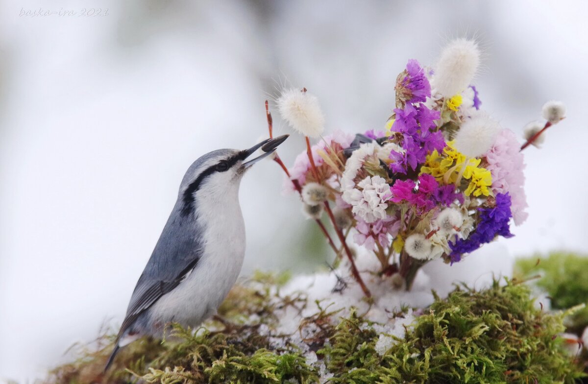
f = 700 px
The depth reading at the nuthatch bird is 0.34 metres.
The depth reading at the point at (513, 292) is 0.36 metres.
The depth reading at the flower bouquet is 0.32 metres.
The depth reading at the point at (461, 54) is 0.31 metres.
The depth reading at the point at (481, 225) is 0.32 metres.
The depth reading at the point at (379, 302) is 0.36 metres.
